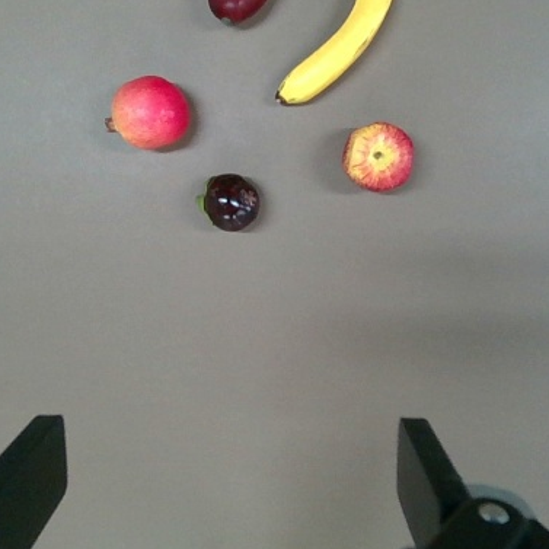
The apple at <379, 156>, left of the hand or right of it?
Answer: Right
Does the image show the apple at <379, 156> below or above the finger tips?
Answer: Above
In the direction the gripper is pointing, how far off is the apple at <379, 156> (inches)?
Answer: 15.9 inches
